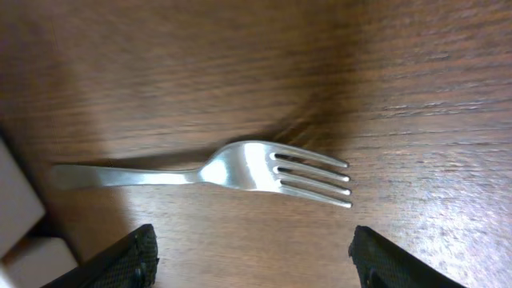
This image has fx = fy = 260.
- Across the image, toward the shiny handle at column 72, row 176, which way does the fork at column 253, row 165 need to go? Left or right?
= left
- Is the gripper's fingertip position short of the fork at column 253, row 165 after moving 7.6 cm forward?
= no
